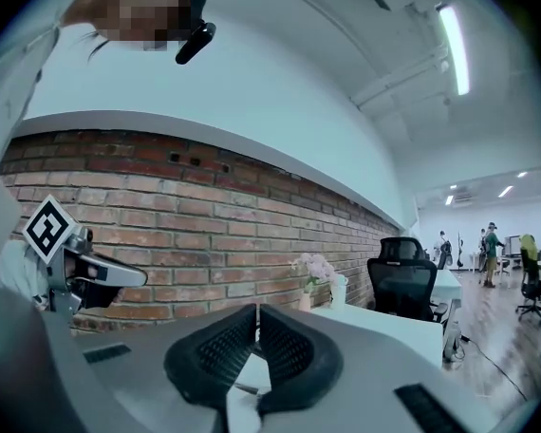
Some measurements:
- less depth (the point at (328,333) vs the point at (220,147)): the point at (328,333)
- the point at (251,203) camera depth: 568 mm
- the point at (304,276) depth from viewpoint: 662 mm
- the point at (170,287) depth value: 357 mm
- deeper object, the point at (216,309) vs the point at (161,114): the point at (216,309)
